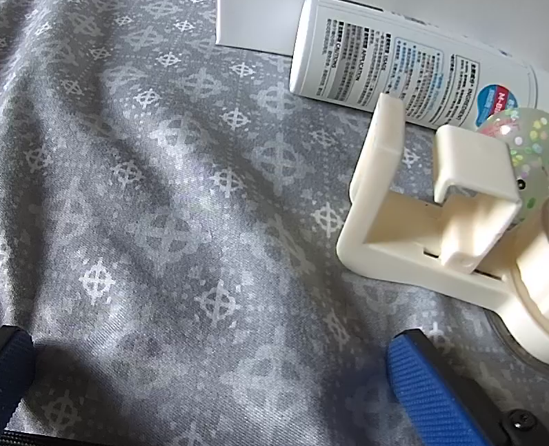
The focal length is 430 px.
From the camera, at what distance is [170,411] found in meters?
0.098

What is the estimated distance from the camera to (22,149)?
0.446ft

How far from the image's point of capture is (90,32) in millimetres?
191

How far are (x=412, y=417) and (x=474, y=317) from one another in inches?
1.84

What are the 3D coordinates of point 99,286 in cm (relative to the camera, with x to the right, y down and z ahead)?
(-5.0, 1.9, 11.5)

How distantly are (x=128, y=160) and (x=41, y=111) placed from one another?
0.158 feet

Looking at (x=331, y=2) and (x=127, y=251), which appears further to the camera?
(x=331, y=2)

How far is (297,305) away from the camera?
4.75 inches

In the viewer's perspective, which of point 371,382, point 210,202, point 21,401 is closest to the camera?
point 21,401

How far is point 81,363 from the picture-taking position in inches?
3.97

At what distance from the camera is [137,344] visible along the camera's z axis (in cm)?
10.7

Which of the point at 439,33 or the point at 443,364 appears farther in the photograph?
the point at 439,33

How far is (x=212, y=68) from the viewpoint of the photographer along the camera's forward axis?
0.184 metres

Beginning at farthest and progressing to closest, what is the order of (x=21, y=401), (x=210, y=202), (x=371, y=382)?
(x=210, y=202) > (x=371, y=382) > (x=21, y=401)

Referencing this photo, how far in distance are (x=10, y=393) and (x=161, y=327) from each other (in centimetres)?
4.5

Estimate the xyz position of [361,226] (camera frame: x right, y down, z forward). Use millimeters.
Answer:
(25, 1, 121)

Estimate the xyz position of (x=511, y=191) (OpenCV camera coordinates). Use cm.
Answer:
(6.5, -0.8, 10.2)

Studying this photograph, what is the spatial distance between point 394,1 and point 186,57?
0.102 m

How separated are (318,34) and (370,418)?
0.132 metres

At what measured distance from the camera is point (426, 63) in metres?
0.154

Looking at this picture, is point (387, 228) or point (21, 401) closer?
point (21, 401)

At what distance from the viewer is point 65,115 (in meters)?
0.150

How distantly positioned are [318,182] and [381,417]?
83 mm
